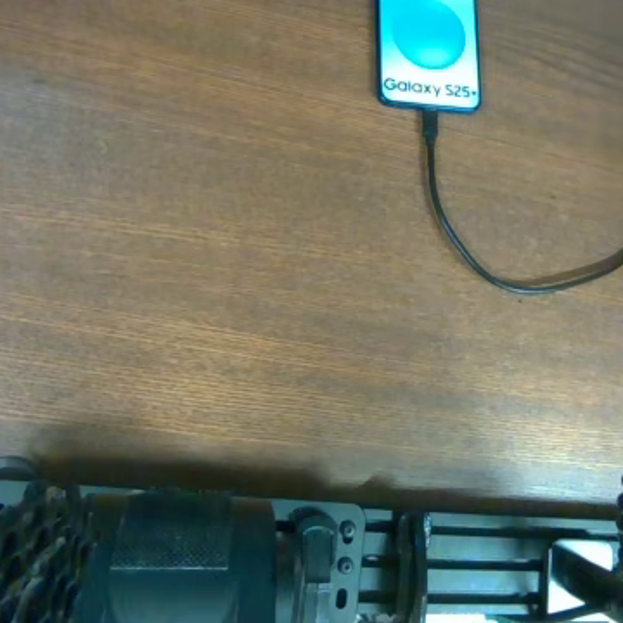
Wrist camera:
move to the phone at (430, 51) in tool frame: 50 millimeters right, 64 millimeters up, 366 millimeters forward
